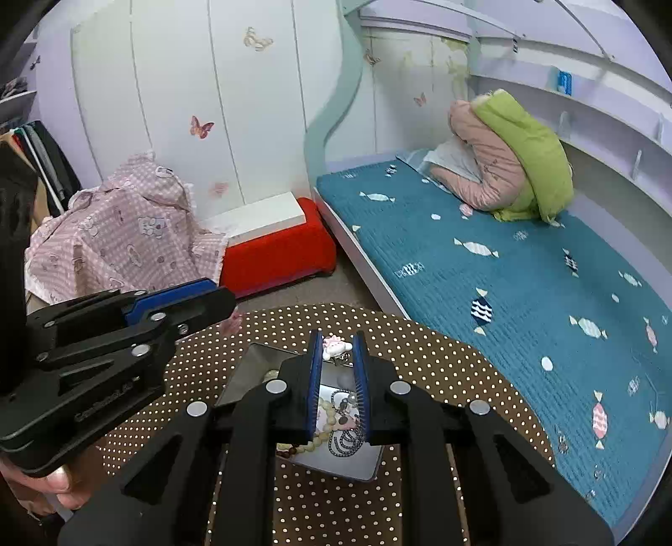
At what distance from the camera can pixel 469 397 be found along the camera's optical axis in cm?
22.8

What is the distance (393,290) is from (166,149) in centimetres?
122.4

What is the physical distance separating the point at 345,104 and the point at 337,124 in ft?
0.388

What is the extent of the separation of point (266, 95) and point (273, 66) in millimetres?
160

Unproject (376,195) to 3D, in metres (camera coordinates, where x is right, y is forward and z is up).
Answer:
(0.190, 1.148, 0.362)

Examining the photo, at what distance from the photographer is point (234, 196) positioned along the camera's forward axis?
1279 millimetres

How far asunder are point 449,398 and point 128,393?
0.272 meters

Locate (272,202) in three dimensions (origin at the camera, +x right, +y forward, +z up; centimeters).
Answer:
(-32.5, 129.3, 37.3)

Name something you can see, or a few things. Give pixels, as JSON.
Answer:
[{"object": "white cartoon ring", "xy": [336, 345]}]

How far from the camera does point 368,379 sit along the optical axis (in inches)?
3.38

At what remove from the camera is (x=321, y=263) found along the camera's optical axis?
1.308m

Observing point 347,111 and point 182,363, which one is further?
point 347,111

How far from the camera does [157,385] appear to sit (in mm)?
67

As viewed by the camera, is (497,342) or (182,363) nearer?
(182,363)

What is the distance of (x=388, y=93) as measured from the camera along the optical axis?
1.154m

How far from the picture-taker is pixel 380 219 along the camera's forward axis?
3.274 ft

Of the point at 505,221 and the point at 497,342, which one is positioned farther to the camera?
the point at 505,221

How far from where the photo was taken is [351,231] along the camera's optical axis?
39.33 inches
